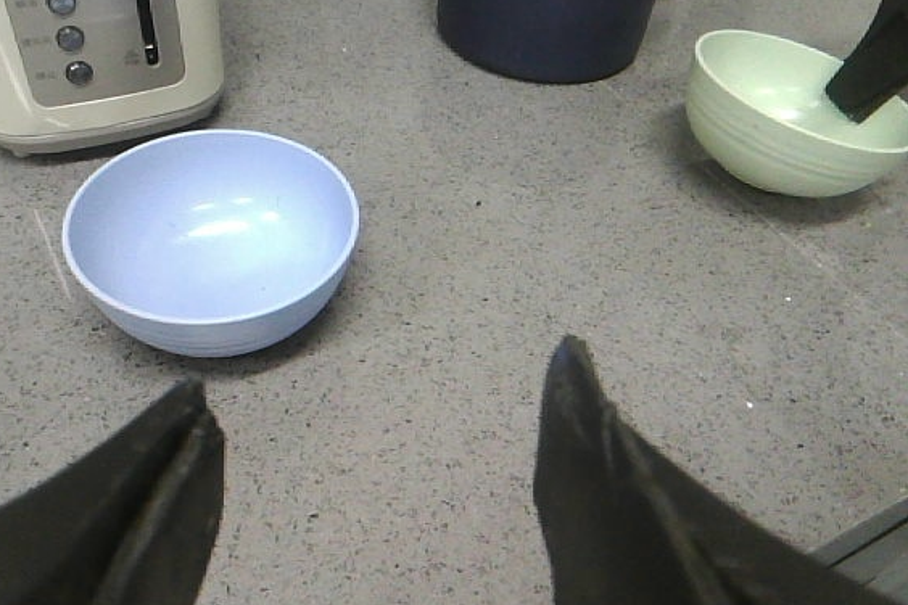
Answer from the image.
> As seen in the frame, on which horizontal side of the toaster are the fingertips?
Right.
> Direction in the image for moving the toaster to the blue bowl seen at x=210, y=238? Answer up or down.
Down.
> To get the blue bowl seen at x=210, y=238 to the horizontal middle of the wrist-camera image, which way does it need to be moved sideways?
Right.
